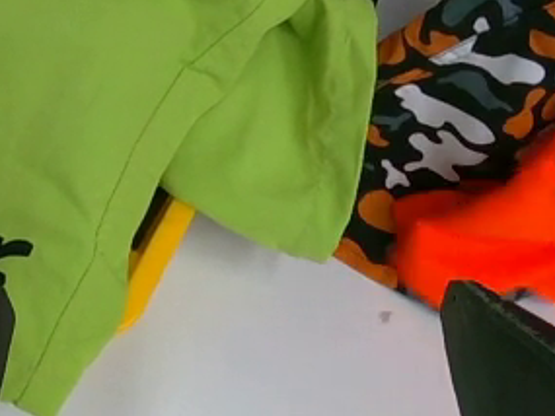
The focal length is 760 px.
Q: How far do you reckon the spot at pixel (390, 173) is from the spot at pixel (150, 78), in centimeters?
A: around 18.4cm
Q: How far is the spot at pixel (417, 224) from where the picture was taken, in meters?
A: around 0.430m
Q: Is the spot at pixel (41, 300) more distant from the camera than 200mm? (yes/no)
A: yes
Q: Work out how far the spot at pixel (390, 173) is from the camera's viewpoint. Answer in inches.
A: around 18.2in
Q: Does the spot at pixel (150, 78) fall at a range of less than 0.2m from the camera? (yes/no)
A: no
